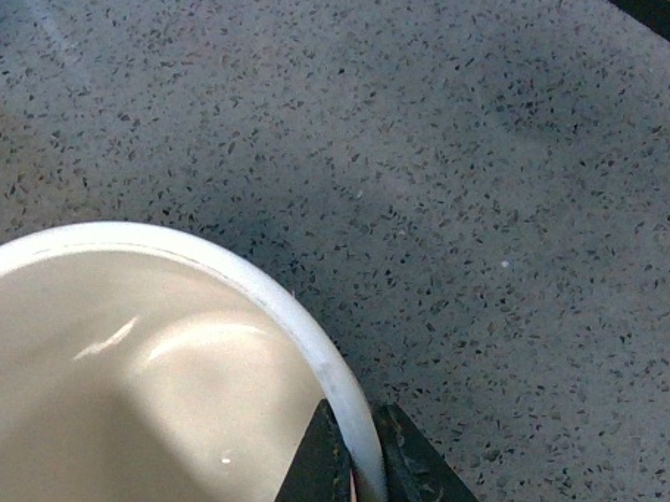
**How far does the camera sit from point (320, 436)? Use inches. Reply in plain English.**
The estimated depth of point (320, 436) from the camera is 3.3 inches.

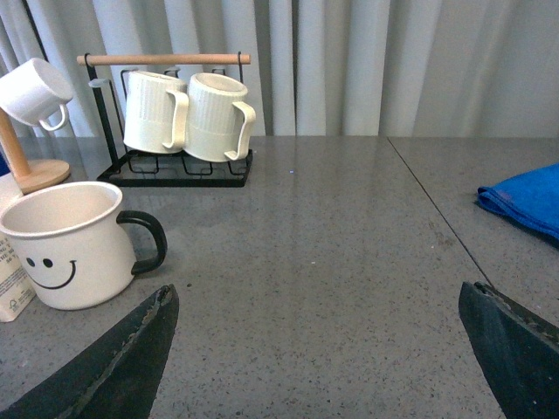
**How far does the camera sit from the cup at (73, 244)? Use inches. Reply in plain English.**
The estimated depth of the cup at (73, 244) from the camera is 10.7 inches.

